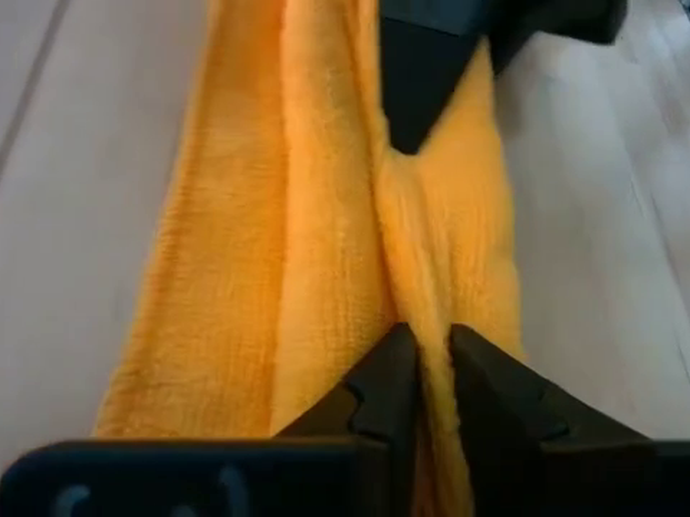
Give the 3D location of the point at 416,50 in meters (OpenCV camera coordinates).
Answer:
(0.021, -0.060, 0.133)

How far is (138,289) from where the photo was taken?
10.3 cm

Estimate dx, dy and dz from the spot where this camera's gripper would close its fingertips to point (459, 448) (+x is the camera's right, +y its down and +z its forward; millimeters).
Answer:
(2, 18, -17)

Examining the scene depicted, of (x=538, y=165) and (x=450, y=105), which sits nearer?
(x=450, y=105)

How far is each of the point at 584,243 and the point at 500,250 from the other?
6.5cm

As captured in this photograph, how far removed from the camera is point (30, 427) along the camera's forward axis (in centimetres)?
8.6

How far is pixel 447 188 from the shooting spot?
12.3cm

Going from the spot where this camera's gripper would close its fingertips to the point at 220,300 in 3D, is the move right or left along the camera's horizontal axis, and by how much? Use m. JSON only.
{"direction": "left", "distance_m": 0.048}

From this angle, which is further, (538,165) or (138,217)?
(538,165)

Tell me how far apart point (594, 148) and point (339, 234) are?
0.482ft

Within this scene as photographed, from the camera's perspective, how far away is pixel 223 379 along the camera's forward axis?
0.10m

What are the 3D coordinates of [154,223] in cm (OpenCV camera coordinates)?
(-4.3, -0.8, 11.0)

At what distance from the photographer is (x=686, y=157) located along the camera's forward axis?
22.6 centimetres

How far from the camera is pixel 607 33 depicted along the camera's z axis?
18.4cm

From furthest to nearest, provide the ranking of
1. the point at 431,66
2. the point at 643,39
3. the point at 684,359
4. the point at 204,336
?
the point at 643,39, the point at 684,359, the point at 431,66, the point at 204,336

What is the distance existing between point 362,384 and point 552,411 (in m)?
0.03

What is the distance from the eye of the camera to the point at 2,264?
9.6 centimetres

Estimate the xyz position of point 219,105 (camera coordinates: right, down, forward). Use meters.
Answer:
(-0.034, -0.042, 0.130)

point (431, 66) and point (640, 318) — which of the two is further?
point (640, 318)

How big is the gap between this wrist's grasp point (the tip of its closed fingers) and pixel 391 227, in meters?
0.03

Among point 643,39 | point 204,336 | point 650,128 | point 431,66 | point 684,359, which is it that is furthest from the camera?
point 643,39

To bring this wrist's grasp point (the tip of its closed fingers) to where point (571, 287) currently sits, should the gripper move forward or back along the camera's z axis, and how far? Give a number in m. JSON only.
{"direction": "forward", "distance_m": 0.043}

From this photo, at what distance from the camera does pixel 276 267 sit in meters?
0.11

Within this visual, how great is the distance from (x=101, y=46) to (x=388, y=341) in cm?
10.7

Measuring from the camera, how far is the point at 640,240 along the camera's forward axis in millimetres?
178
